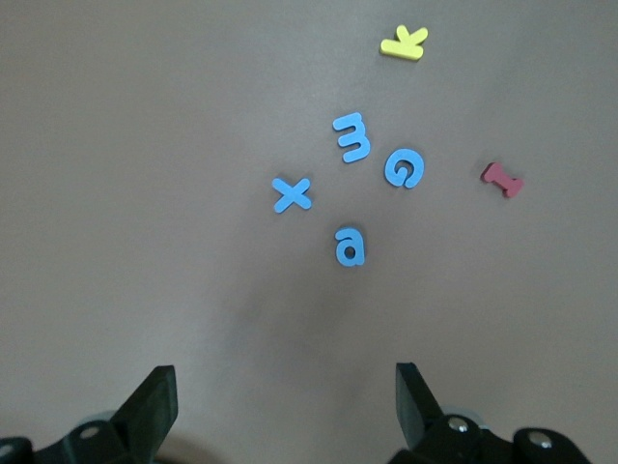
Looking through the camera, point (391, 54) is about 29.4 cm away.
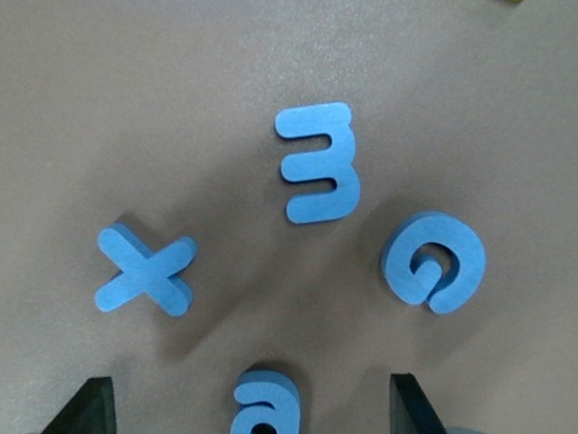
Looking through the camera, point (10, 373) is about 16.7 cm away.
